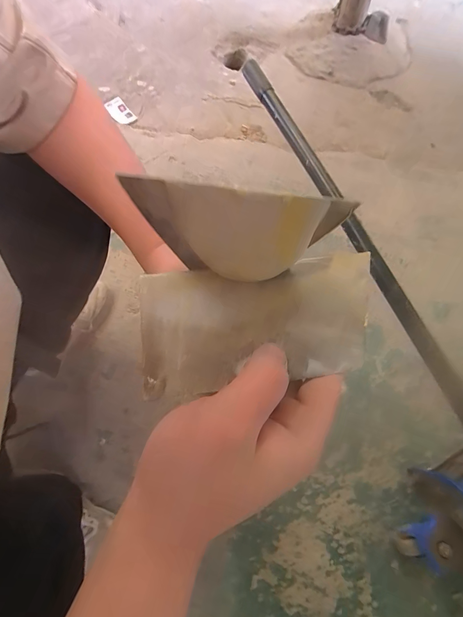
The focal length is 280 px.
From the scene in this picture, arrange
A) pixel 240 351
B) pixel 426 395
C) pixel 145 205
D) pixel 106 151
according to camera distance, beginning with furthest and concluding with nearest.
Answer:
pixel 426 395, pixel 106 151, pixel 240 351, pixel 145 205

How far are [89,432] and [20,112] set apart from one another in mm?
598

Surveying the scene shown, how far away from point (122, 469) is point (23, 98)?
629 millimetres

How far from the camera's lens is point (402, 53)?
1341mm

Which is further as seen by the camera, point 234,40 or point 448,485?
point 234,40

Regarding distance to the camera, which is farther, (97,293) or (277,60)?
(277,60)

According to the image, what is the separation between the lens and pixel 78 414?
661 mm

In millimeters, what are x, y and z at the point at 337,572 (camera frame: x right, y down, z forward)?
(204, 508, 480)

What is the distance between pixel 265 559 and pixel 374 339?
0.54 m

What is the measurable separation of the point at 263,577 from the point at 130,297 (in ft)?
2.30

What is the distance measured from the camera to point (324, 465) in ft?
1.85

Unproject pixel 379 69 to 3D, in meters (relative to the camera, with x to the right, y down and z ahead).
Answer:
(0.675, -1.058, 1.276)

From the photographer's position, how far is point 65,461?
24.59 inches

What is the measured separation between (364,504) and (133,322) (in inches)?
26.94

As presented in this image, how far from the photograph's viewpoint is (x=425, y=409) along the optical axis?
0.59 meters

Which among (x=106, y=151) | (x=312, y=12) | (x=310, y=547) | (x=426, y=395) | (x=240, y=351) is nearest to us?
(x=240, y=351)

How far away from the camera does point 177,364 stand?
6.09 inches

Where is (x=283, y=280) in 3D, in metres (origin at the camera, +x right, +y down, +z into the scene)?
(0.034, -0.016, 0.174)

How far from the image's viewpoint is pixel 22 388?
67.6cm

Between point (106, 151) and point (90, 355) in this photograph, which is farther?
point (90, 355)

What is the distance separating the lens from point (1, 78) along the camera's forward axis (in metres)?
0.27

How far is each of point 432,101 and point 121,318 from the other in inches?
57.65

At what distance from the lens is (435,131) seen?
1.09 meters
